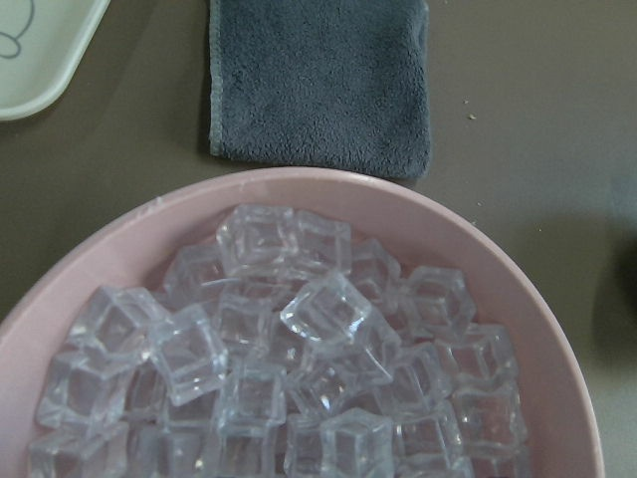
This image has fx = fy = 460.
distance from camera to the ice located at 299,368 (centimetres)? Tell me briefly.
Roughly 17.6 cm.

Which object has the greater depth, the surface at 116,172 or the surface at 612,98? Tell me briefly.
The surface at 612,98 is deeper.

I want to know how far the ice located at 299,368 is from the surface at 612,98. Answer in centimetres. Tell me briefly.
Straight line: 30.0 cm.

Looking at this photo, what's the depth of the surface at 537,100 (centimetres)? Tell me briefly.
Its depth is about 30.6 cm.

From this vantage point, how far off is the surface at 572,415 (centimetres)? Tell me briefly.
It's 17.0 cm away.

how far apart the surface at 474,419 and the surface at 572,415
Answer in centimetres. Tell me briefly.
It's about 3.5 cm.

what depth is the surface at 488,378 at
Answer in centimetres. Tell me briefly.
Roughly 18.3 cm.

